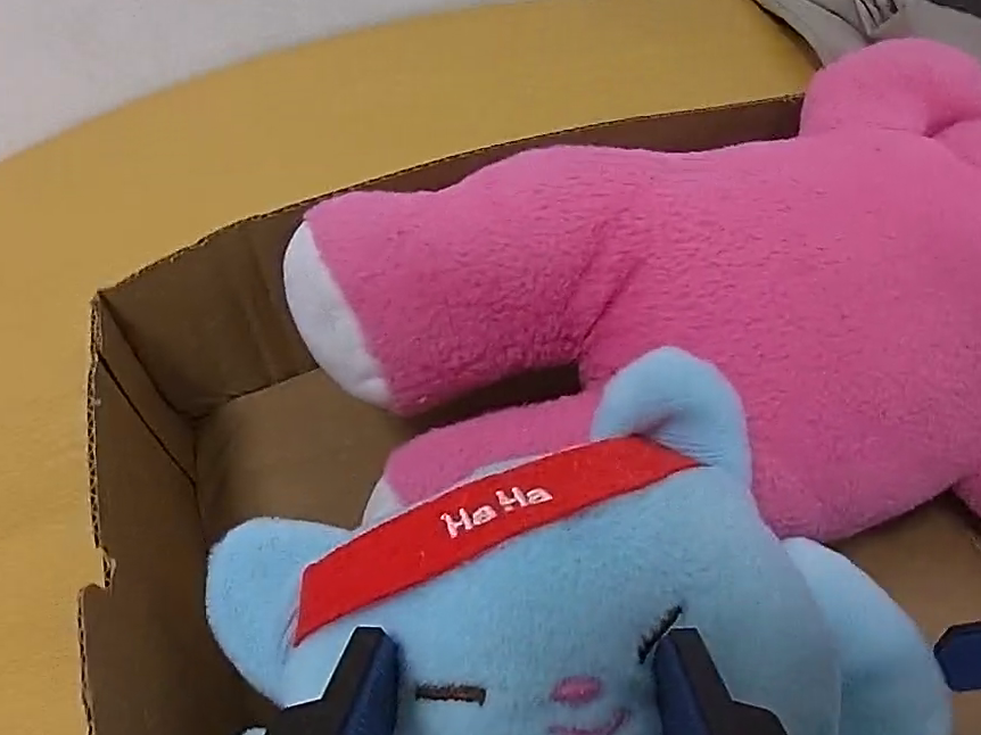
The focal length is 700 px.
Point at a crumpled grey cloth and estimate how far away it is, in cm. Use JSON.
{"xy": [915, 19], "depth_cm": 49.8}
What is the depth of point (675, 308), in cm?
19.5
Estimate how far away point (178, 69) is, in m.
0.533
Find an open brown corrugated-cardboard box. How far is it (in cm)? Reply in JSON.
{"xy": [141, 475], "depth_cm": 20.3}
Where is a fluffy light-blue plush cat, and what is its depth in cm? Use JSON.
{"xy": [517, 702], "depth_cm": 11.3}
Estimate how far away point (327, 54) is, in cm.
54.7
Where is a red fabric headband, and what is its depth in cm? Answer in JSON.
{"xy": [494, 531], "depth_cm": 12.5}
